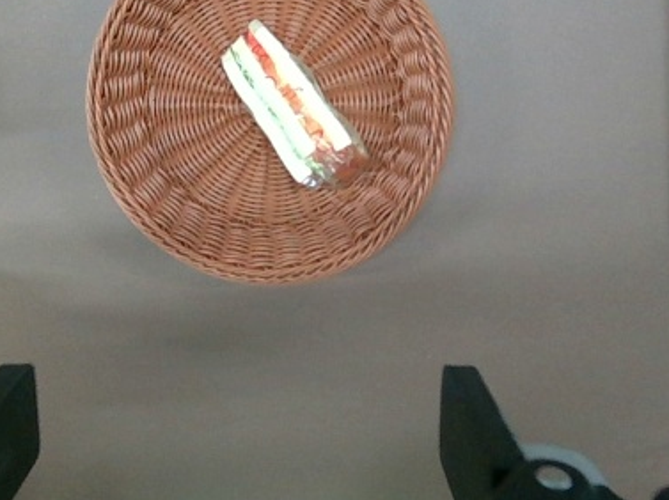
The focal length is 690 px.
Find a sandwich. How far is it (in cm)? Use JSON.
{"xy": [291, 103], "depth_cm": 51.0}
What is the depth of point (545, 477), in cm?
10.3
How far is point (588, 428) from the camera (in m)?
0.637
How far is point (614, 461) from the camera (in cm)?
64.1
